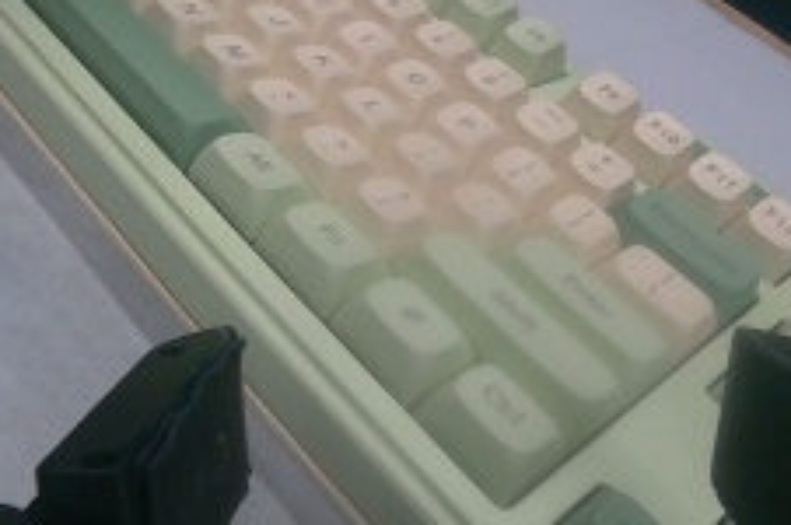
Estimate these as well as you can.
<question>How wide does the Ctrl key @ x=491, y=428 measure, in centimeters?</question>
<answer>2.2 cm</answer>
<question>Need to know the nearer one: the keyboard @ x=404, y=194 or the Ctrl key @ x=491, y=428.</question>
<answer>the Ctrl key</answer>
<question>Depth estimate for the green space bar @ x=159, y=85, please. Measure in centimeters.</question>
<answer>15.9 cm</answer>
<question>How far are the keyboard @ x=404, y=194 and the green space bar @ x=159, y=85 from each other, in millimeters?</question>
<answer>57 mm</answer>
